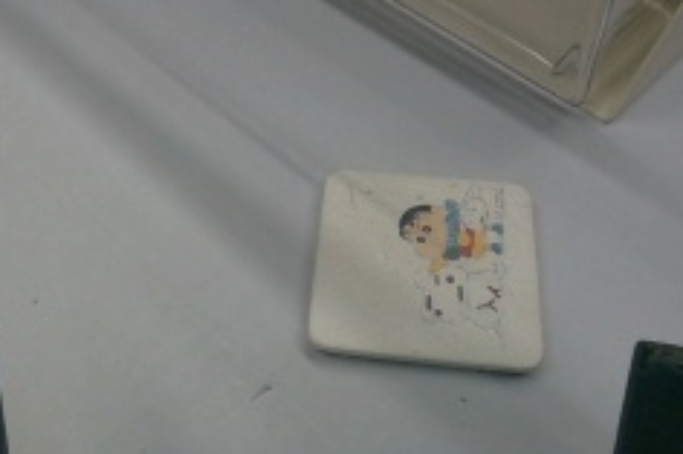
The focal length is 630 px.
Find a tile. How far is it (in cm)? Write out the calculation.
Location: (429, 276)
Edges: (312, 260), (537, 279)
Span in the image = √((537 - 312)² + (279 - 260)²) = 226 px
True span ≈ 5.9 cm
Depth = focal length · true span / span in the image = 630 · 5.9 / 226 = 16.4 cm
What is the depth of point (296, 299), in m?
0.17
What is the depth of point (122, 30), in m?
0.22
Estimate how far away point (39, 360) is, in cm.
16.5
